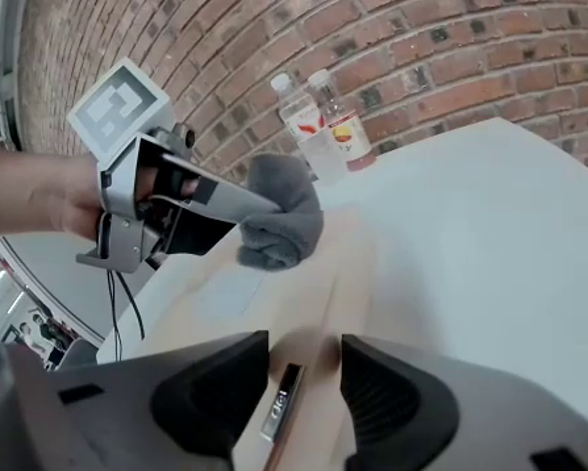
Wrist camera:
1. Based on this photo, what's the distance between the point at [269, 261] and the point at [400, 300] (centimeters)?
~11.7 cm.
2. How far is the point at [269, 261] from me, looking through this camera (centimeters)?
~16.5 cm.
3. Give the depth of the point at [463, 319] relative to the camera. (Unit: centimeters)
~10.9 cm.
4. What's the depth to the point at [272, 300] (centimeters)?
~13.8 cm.
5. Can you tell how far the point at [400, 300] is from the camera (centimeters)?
~15.2 cm.
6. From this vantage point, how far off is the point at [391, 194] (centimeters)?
~26.6 cm.
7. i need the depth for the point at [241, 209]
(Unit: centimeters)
~15.5 cm.
